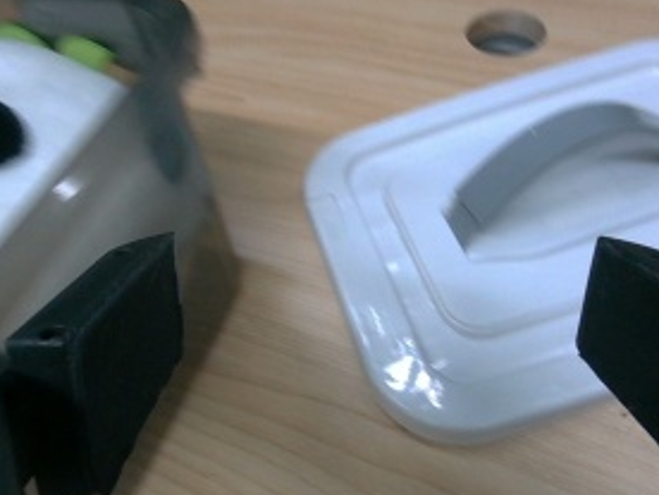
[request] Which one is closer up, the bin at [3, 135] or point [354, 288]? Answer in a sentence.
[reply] I'd say the bin at [3, 135].
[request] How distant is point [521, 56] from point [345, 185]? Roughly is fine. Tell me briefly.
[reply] Roughly 6 in in a straight line.
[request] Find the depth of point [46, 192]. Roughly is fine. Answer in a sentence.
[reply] It's 5 in away.
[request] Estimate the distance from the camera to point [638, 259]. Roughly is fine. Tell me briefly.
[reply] Depth: 3 in.
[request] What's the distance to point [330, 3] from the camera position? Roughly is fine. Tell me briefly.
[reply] 15 in, roughly.
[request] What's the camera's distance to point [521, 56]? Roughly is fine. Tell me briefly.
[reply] Somewhere near 12 in.
